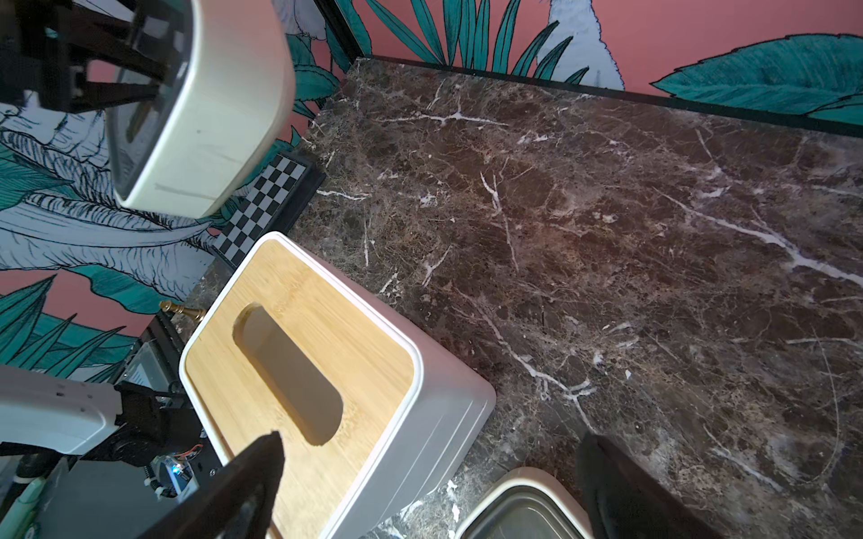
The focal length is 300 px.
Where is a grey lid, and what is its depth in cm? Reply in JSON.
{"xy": [522, 513], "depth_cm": 25.9}
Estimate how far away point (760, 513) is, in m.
0.26
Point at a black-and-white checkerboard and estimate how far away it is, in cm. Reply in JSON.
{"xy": [256, 214], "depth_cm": 60.1}
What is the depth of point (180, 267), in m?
0.67
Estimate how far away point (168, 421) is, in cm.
45.4
